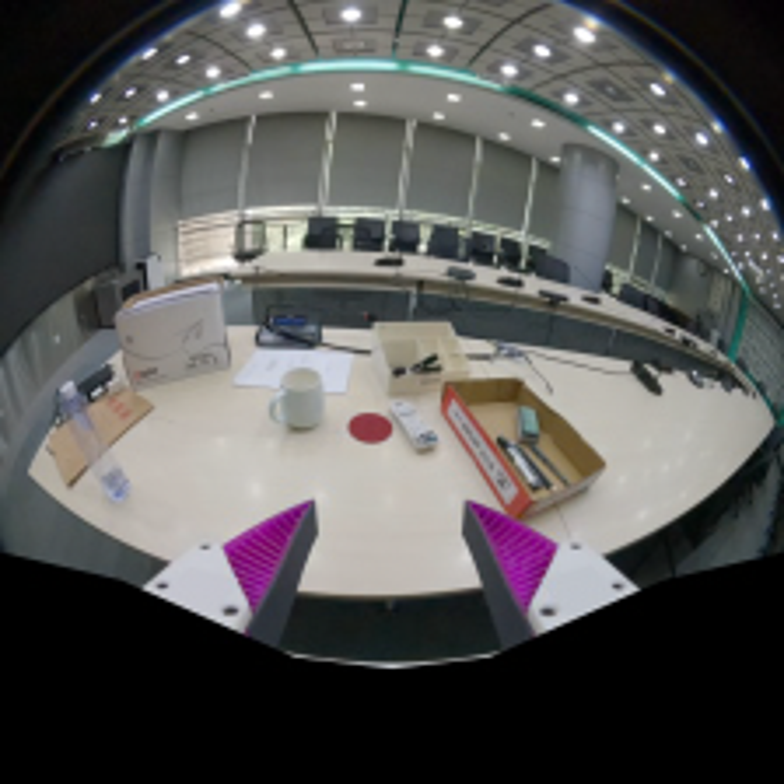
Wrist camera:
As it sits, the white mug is 10.2 centimetres tall.
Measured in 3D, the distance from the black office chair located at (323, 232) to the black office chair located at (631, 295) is 447.9 centimetres.
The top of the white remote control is 2.8 centimetres above the table.
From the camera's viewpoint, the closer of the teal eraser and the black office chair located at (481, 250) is the teal eraser.
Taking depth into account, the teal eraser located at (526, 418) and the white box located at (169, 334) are 88.6 centimetres apart.
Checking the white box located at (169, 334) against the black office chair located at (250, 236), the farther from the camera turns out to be the black office chair.
